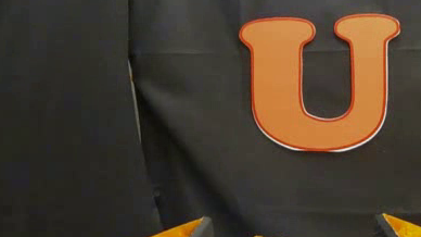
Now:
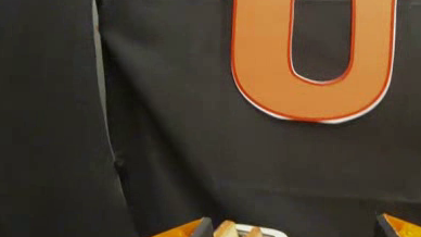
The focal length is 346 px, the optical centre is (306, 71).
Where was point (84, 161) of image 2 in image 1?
[125, 193]
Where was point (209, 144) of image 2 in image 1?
[237, 174]
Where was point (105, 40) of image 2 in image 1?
[139, 89]
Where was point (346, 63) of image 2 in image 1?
[348, 102]
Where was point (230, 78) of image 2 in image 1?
[252, 119]
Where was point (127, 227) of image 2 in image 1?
out of view
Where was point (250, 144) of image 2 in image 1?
[272, 172]
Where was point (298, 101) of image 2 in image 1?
[310, 135]
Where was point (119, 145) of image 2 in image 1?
[156, 178]
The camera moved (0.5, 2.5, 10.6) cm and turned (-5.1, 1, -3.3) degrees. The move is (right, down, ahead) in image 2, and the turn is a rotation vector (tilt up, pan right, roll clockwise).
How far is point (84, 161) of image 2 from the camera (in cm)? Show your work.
Match in image 1: (125, 193)
Lens distortion: too large to triangulate
Estimated depth ~ 51.8 cm
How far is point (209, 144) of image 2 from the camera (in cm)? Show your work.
Match in image 1: (237, 174)
Lens distortion: too large to triangulate
Estimated depth ~ 56.7 cm
